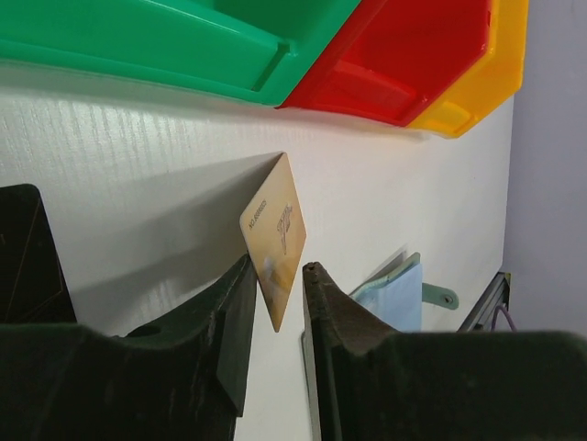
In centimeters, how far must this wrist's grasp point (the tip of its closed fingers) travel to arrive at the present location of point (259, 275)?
1.7

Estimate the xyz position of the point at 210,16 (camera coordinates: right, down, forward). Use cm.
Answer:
(-2.5, -6.0, 10.3)

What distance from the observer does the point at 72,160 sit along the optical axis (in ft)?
0.396

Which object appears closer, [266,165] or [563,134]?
[266,165]

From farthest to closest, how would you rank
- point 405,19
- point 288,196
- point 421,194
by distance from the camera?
point 421,194 → point 405,19 → point 288,196

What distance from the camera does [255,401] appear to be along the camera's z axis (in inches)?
7.96

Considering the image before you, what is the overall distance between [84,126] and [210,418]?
0.103 m

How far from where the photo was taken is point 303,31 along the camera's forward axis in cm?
12.2

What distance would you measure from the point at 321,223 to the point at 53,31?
0.172m

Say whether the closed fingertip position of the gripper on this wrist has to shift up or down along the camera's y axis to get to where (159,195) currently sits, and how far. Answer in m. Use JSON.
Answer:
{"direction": "up", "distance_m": 0.031}

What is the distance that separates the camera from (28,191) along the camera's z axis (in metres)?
0.112

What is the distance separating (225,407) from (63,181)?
0.294 feet

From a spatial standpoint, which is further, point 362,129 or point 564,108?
point 564,108

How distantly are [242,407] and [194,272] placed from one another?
6.2 cm

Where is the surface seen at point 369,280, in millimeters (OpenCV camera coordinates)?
(59, 45, 291)

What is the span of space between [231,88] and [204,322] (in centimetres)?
8.4

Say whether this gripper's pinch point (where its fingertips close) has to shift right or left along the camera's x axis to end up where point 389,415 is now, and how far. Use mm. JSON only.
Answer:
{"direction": "right", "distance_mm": 17}

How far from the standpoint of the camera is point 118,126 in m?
0.131

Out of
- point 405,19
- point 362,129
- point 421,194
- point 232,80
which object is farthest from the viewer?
point 421,194

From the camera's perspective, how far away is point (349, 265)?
0.266 meters

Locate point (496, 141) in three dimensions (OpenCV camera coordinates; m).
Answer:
(0.327, -0.135, 0.579)

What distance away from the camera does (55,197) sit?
0.118 metres

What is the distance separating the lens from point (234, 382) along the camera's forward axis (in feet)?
0.362

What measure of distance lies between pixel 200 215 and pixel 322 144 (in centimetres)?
9.8

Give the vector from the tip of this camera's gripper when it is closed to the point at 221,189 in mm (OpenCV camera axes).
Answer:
(-29, -35, 21)

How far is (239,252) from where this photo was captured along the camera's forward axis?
18.2 centimetres
